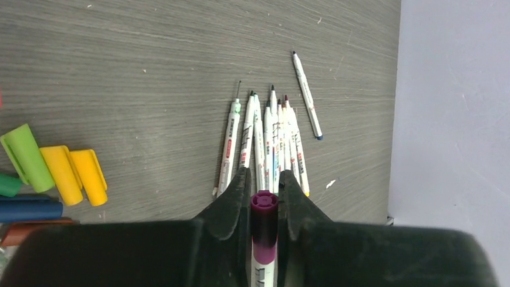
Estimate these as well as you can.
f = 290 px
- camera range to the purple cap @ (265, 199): 11.6 cm
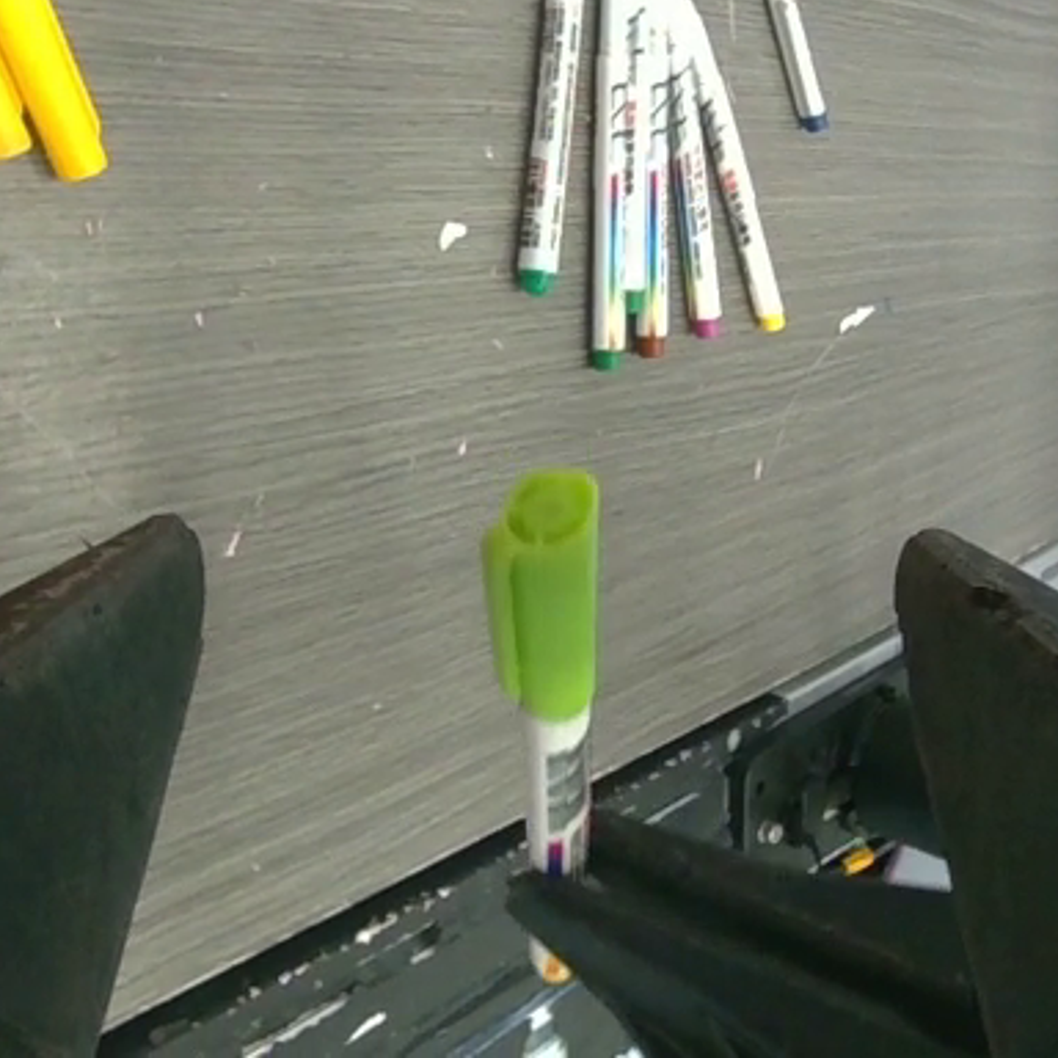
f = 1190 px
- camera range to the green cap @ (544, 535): 14.4 cm
